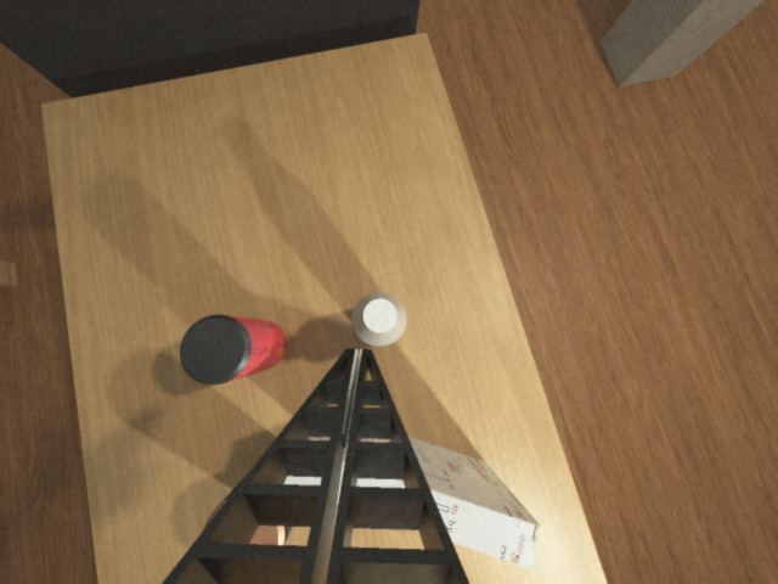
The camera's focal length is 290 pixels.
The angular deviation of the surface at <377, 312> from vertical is 90 deg.
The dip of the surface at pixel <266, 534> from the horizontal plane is 0 deg.
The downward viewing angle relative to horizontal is 81 deg.
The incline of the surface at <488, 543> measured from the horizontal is 0 deg.
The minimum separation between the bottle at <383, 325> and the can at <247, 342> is 9.7 cm.
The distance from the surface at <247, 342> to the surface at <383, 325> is 13.3 cm.
